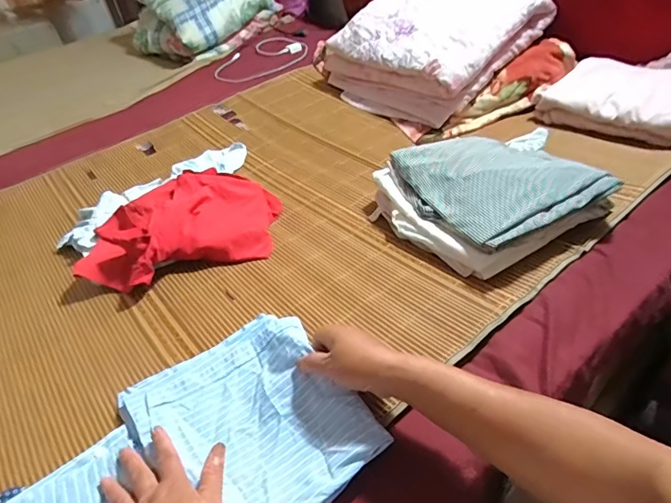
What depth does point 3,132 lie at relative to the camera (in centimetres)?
130.8

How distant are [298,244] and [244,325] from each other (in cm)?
19.3

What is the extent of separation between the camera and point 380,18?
1120mm

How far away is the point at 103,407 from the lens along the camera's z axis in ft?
1.843

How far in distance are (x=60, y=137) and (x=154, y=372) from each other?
90.0 cm

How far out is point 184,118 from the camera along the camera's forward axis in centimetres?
117.0

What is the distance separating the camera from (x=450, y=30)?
987 millimetres

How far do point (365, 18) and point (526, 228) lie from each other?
0.773 m

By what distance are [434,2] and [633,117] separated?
511mm

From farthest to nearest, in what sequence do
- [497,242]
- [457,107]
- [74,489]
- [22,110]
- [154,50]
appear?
[154,50] → [22,110] → [457,107] → [497,242] → [74,489]

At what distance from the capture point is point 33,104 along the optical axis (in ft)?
4.656

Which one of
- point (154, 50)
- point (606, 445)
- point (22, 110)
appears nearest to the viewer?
point (606, 445)

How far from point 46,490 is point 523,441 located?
461 mm

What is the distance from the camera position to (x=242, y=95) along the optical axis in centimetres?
125.8

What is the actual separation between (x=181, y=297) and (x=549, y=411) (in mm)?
521

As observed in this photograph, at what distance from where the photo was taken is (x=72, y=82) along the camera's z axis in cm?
153.8

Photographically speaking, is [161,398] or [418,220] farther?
[418,220]

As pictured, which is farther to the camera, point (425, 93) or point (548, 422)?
point (425, 93)

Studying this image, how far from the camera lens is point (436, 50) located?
0.989 m

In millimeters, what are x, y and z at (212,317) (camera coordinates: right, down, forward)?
(-176, 95, 660)

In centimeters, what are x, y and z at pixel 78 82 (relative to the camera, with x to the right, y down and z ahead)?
(-85.5, -56.2, 152.8)

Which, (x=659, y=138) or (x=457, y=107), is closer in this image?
(x=659, y=138)

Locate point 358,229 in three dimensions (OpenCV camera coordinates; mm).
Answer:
(39, -37, 784)
